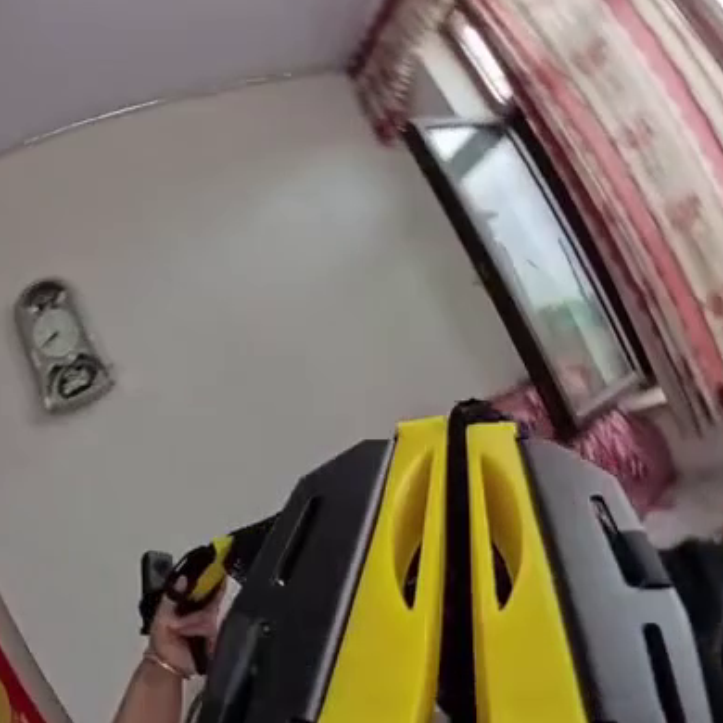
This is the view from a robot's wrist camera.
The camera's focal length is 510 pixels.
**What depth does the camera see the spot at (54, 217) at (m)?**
2.15 meters

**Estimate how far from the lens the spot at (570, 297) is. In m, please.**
2.46 meters

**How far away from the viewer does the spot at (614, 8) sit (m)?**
1.61 meters

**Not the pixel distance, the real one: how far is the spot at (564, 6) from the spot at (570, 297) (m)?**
1.37 meters

